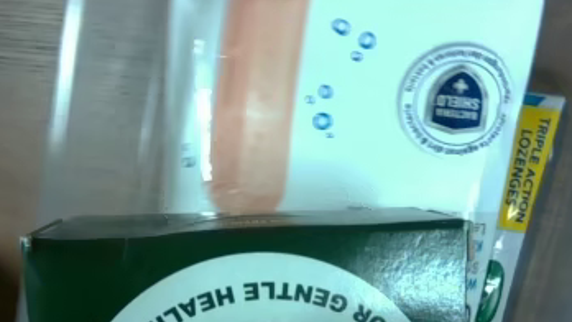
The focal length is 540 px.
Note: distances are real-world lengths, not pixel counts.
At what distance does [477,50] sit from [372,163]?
0.03 metres

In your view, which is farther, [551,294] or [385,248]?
[551,294]

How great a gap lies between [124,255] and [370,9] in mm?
73

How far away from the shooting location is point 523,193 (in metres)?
0.15

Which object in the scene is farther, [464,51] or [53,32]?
[53,32]

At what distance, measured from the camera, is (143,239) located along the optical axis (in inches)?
2.74

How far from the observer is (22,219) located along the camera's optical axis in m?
0.22

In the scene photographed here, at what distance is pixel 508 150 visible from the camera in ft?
0.36

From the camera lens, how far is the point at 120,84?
213mm

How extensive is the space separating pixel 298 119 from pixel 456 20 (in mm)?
37

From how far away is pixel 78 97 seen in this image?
0.709ft

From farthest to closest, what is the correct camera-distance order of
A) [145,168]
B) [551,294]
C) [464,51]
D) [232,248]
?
[145,168]
[551,294]
[464,51]
[232,248]

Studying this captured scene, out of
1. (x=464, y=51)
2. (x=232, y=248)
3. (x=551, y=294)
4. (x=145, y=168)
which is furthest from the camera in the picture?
(x=145, y=168)

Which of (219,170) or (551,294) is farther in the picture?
(551,294)

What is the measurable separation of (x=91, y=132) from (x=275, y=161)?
4.95 inches

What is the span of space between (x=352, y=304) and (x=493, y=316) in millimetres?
94

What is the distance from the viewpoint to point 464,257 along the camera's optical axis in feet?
0.25

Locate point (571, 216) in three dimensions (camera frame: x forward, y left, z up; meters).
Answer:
(0.181, -0.096, -0.019)

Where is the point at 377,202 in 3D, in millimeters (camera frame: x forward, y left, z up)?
(111, -19, -9)

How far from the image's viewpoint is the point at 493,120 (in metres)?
0.11

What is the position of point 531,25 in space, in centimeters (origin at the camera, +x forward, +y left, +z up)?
(10.8, -4.8, 2.6)

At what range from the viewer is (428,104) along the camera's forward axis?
0.11 metres

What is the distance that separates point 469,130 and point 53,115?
172 millimetres
